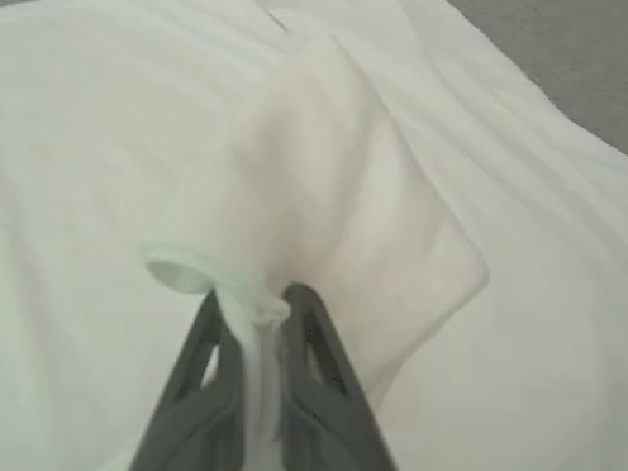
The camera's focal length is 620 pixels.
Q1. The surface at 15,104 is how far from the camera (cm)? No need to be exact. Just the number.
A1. 31

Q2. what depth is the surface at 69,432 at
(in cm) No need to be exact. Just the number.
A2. 22

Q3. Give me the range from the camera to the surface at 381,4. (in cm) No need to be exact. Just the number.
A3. 38

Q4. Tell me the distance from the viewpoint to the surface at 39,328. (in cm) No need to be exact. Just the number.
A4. 24

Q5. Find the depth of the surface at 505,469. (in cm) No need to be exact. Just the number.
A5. 23

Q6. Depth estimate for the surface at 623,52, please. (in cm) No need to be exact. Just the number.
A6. 41

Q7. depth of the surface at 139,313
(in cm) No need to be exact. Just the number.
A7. 25

